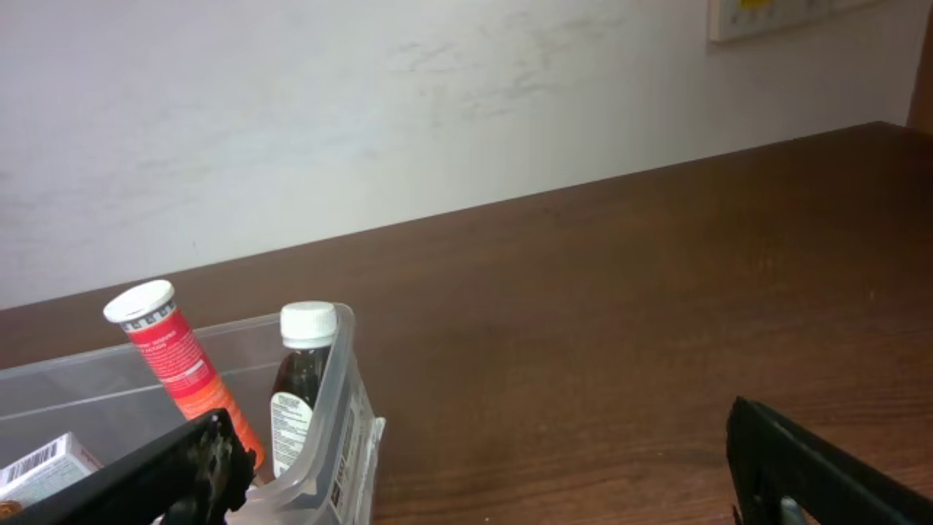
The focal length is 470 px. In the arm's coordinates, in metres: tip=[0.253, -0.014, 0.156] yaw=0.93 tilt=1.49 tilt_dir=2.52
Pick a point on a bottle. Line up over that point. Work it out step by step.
Bottle: pixel (309, 318)
Where the gripper would land: below the image
Offset right in the image ≈ -0.099 m
Offset up in the image ≈ 0.147 m
Image right, in the arm's axes = (cos(yaw), sin(yaw)) = (cos(0.93), sin(0.93)) = (0.598, 0.802)
Image up, in the arm's axes = (-sin(yaw), cos(yaw)) = (-0.802, 0.598)
Move = offset right × image right + offset up × image up = -0.099 × (0.598, 0.802) + 0.147 × (-0.802, 0.598) = (-0.177, 0.009) m
Target = tip + move = (0.253, -0.014) + (-0.177, 0.009) = (0.076, -0.005) m
Distance to move = √((-0.177)² + 0.009²) = 0.177 m
Lined up to begin with (within 0.02 m)? 0.177 ≥ 0.02, so no
